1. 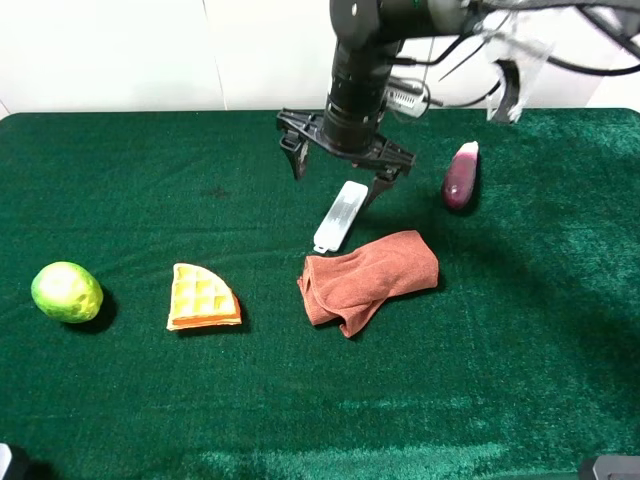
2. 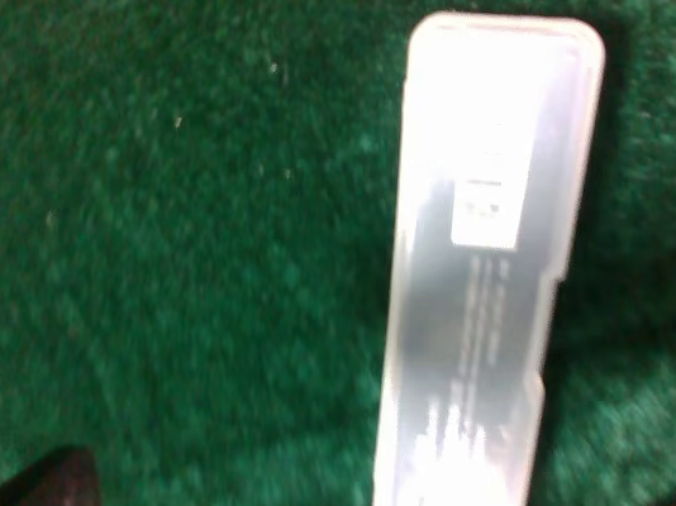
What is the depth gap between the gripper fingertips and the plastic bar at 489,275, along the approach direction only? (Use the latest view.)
around 5.0cm
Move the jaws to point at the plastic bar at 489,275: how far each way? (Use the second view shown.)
right 2.2cm, then up 1.9cm
